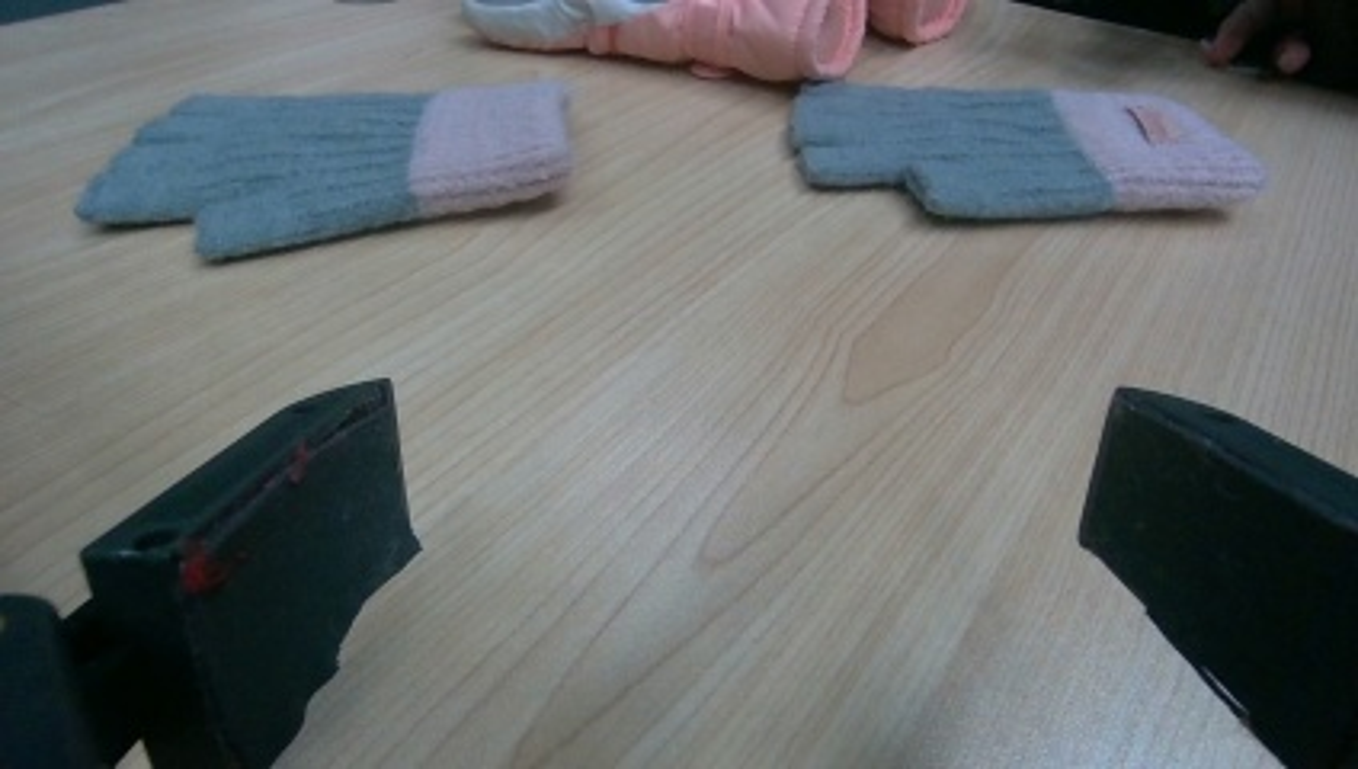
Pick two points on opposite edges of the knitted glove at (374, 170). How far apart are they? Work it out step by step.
Actual size: about 15.9 cm
Edges: (90, 182), (566, 163)
Apparent size = sqrt((566 - 90)^2 + (182 - 163)^2) = 476 px
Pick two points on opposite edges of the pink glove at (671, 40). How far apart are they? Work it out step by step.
Actual size: about 17.7 cm
Edges: (491, 40), (859, 40)
Apparent size = 859 - 491 = 368 px
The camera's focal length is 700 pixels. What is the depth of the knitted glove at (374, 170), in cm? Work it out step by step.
Depth = focal length * actual size / apparent size = 700 * 15.9 / 476 = 23.4 cm
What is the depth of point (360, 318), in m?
0.193
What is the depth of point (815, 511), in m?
0.150
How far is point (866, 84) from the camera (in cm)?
32.1
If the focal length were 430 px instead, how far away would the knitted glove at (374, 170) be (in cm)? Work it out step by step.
Depth = focal length * actual size / apparent size = 430 * 15.9 / 476 = 14.4 cm
